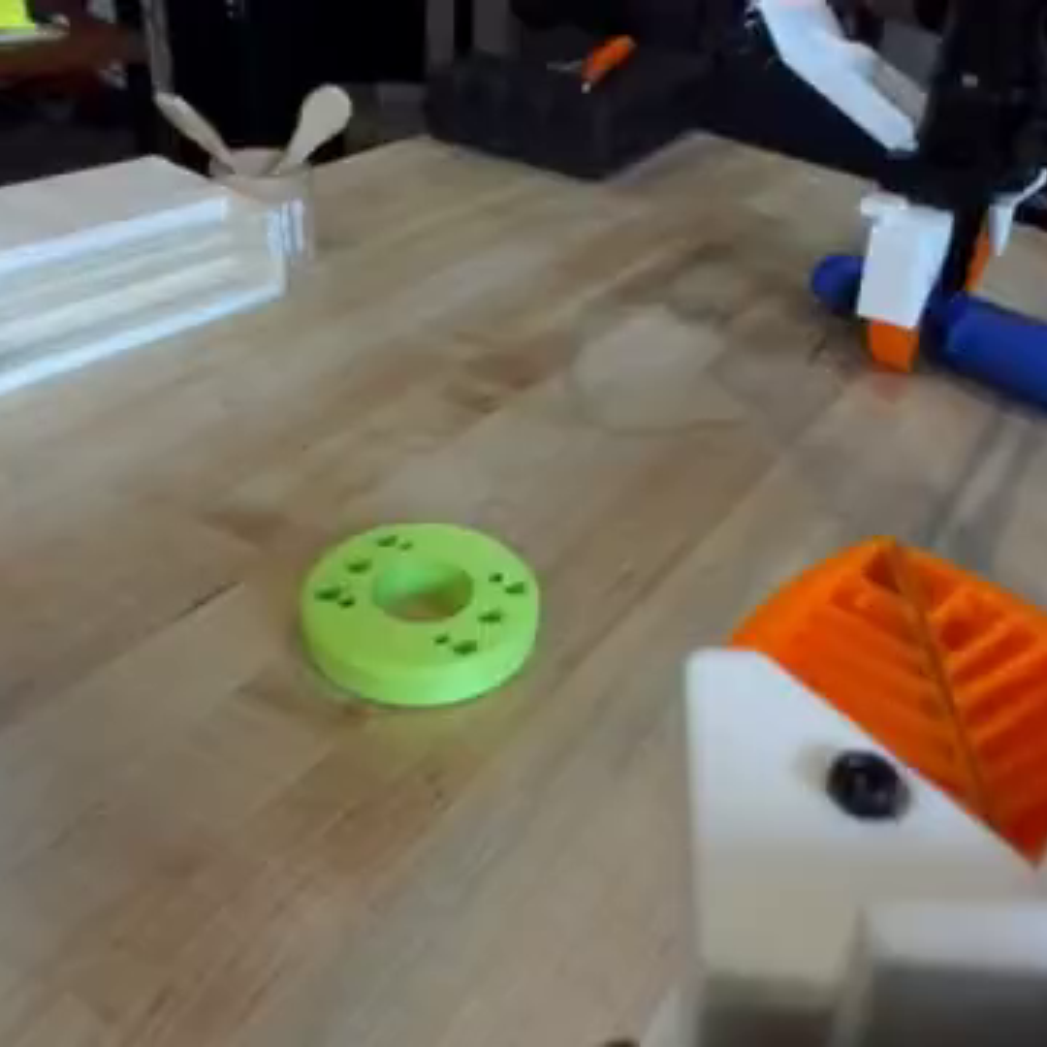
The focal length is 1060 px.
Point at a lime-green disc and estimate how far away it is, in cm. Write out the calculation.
Position in the image: (423, 600)
Endpoints: (301, 615), (539, 615)
Apparent span = 539 − 301 = 238 px
True span ≈ 8.8 cm
Distance = focal length × true span / apparent span = 1060 × 8.8 / 238 = 39.2 cm
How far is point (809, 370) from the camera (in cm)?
64.5
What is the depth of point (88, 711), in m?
0.371
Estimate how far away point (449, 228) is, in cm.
76.2
